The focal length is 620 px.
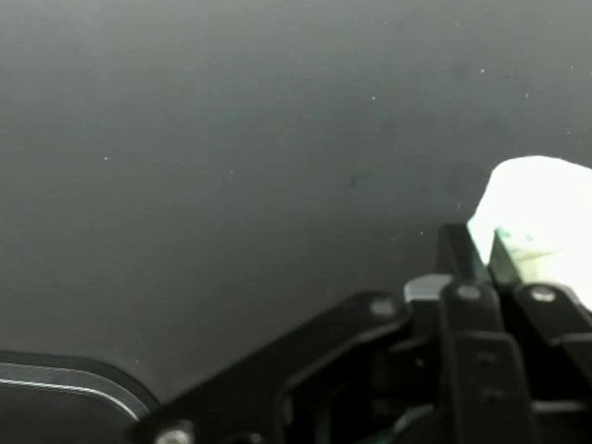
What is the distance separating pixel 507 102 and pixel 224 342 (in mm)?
246

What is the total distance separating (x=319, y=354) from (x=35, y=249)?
0.396 meters

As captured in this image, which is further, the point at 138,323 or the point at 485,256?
the point at 138,323

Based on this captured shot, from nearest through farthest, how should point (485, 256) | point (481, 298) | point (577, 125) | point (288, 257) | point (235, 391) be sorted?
point (235, 391), point (481, 298), point (485, 256), point (577, 125), point (288, 257)

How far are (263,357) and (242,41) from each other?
0.305 m

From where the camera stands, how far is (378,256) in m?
0.394

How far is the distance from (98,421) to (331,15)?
31.3cm

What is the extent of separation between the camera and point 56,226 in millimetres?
447

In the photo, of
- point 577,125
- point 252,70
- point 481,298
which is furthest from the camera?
point 252,70

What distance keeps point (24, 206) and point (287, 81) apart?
208 mm

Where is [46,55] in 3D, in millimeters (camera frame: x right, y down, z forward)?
(-160, -108, 415)

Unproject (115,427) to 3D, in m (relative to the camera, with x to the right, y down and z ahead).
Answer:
(-0.123, 0.141, 0.448)

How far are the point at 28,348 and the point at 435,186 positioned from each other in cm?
32.0

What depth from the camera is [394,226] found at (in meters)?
0.386

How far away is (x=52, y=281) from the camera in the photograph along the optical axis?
46.0 centimetres

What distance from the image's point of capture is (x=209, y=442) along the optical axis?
0.089 meters

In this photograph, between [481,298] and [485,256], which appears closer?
[481,298]

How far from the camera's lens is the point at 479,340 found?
0.102 metres

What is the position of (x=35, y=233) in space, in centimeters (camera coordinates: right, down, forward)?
(-17.9, 0.8, 45.3)

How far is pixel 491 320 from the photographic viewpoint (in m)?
0.114

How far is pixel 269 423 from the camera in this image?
0.093m

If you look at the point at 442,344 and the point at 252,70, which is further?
the point at 252,70

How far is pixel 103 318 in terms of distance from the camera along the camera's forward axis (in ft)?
1.501
